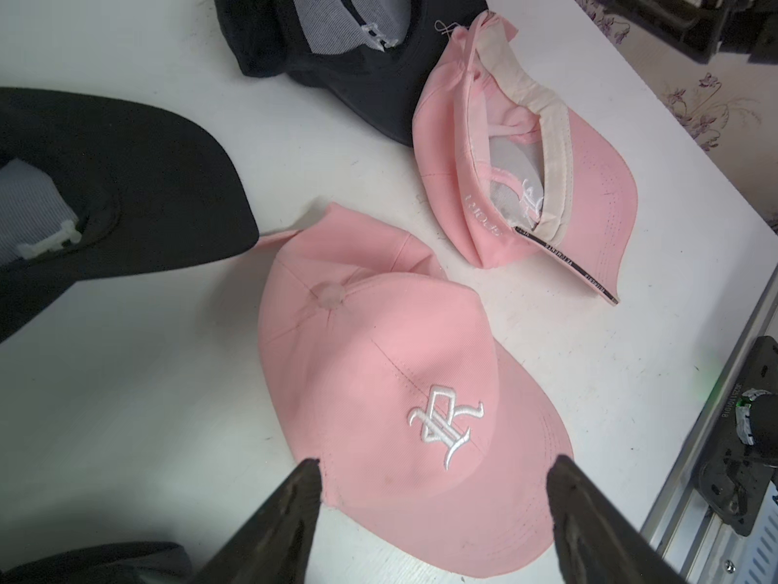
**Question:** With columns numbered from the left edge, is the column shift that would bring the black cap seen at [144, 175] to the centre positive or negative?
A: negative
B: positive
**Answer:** B

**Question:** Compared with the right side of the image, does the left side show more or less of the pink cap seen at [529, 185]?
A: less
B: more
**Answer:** A

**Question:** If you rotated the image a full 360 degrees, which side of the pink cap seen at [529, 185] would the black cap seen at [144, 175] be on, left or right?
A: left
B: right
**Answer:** A

